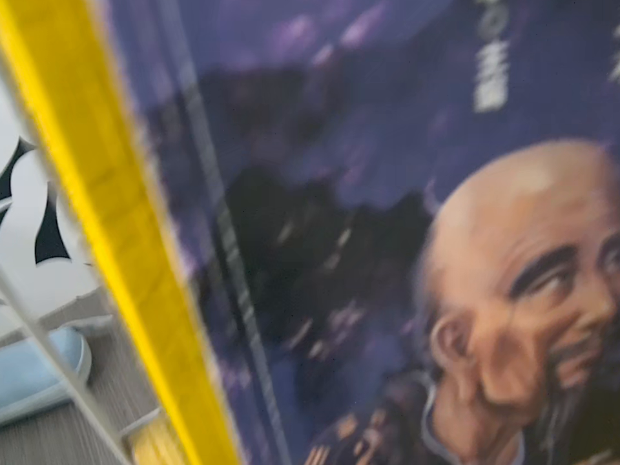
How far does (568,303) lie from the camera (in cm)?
8.6

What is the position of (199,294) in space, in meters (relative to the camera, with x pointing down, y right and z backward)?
(0.010, -0.018, -0.069)

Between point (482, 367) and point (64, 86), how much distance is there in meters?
0.09

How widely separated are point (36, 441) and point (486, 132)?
1.602 feet

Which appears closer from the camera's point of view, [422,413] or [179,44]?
[179,44]

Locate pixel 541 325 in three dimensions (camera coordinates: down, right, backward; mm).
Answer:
(18, 46, -86)

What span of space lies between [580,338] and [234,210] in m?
0.07

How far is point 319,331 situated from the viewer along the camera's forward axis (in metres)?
0.07

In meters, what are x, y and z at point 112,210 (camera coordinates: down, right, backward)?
(-0.003, -0.032, -0.069)

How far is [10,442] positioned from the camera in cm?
40.0

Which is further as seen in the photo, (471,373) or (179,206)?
(471,373)

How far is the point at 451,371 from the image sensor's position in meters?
0.08

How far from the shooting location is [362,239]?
73mm

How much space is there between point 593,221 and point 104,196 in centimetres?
8.5

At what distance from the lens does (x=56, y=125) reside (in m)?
0.06

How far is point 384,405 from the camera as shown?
0.273 ft

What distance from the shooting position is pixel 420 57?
0.07 m

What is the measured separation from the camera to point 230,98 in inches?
2.45

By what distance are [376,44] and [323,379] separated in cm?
5.2

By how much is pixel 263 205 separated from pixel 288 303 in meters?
0.02
